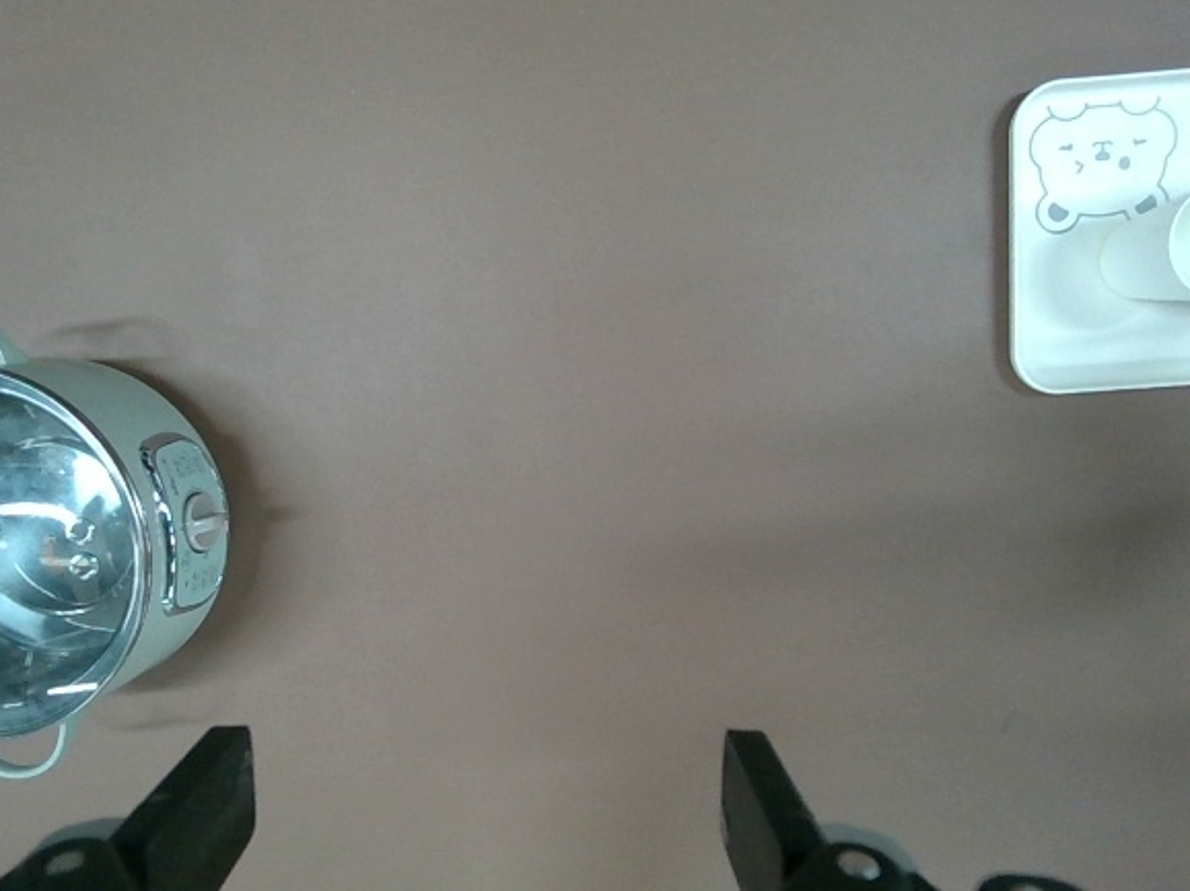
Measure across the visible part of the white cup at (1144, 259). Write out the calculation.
True size ≈ 6.0 cm
Edges: (1144, 215), (1144, 299)
Size in the image = 299 - 215 = 84 px
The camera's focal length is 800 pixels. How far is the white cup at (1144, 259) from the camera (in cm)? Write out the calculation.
Depth = focal length * true size / size in the image = 800 * 6.0 / 84 = 57.1 cm
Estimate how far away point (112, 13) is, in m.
0.59
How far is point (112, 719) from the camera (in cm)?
64.8
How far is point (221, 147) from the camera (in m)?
0.59
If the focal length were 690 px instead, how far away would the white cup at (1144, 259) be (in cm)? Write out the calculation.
Depth = focal length * true size / size in the image = 690 * 6.0 / 84 = 49.3 cm
